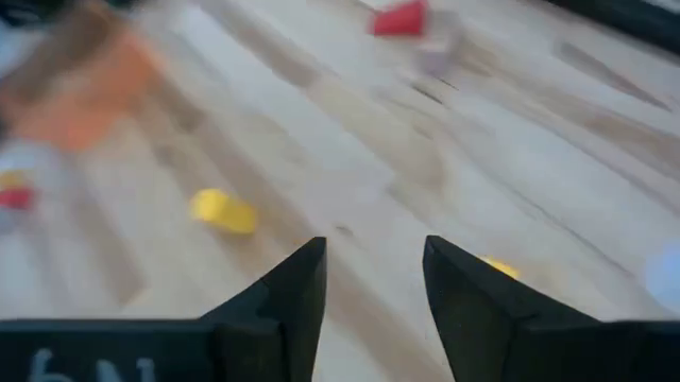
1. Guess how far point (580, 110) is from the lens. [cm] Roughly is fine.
29 centimeters
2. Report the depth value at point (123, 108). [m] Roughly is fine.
0.46 meters
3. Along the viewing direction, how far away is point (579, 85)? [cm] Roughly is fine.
30 centimeters
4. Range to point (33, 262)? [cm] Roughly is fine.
42 centimeters
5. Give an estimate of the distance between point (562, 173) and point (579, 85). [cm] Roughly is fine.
9 centimeters
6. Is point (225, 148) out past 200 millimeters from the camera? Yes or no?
yes
